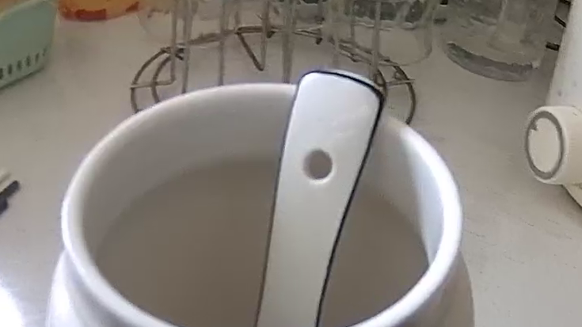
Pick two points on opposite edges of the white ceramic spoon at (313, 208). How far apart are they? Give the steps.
Real size ≈ 1.3 cm
Endpoints: (274, 200), (346, 215)
Size in the image = √((346 − 274)² + (215 − 200)²) = 74 px
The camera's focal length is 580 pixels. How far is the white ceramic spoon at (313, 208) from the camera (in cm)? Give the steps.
Depth = focal length × real size ÷ size in the image = 580 × 1.3 ÷ 74 = 10.2 cm
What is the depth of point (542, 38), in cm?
34.4
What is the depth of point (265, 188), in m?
0.119
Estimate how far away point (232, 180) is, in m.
0.117
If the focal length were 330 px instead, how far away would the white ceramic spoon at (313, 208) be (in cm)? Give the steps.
Depth = focal length × real size ÷ size in the image = 330 × 1.3 ÷ 74 = 5.8 cm
